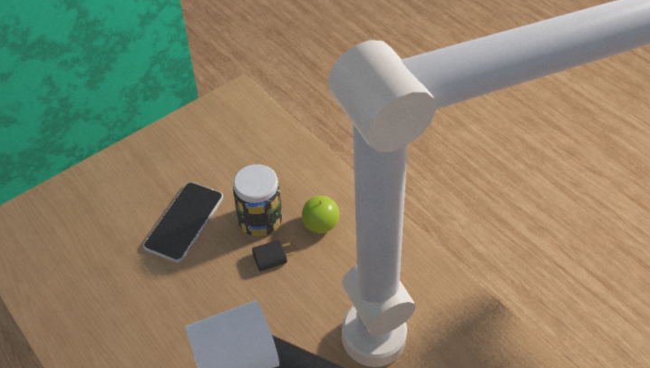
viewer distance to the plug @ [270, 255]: 1.097 m.
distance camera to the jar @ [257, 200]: 1.070 m.
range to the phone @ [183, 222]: 1.152 m.
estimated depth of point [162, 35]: 1.511 m.
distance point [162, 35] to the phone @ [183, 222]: 0.535 m.
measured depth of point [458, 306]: 1.066 m.
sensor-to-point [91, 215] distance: 1.172 m.
